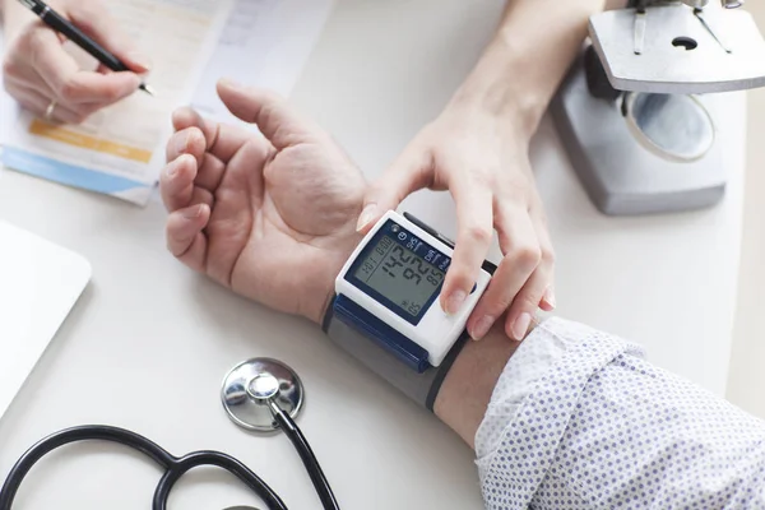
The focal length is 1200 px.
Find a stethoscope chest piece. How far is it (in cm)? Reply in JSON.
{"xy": [260, 393], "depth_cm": 66.0}
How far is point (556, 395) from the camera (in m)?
0.63
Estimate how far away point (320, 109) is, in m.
0.77
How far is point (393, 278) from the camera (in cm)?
65.3
